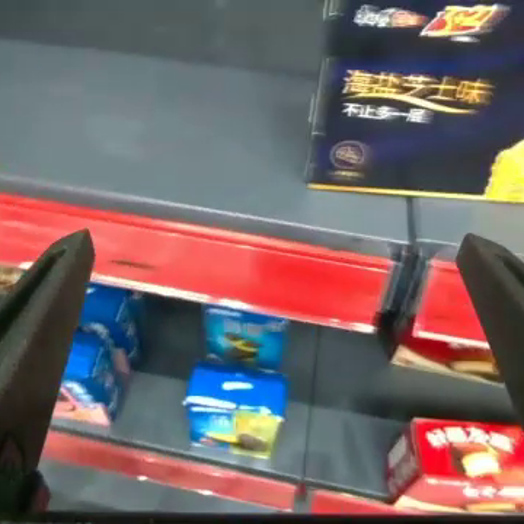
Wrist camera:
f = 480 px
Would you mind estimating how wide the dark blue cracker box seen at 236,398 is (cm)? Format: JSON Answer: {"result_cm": 9.9}
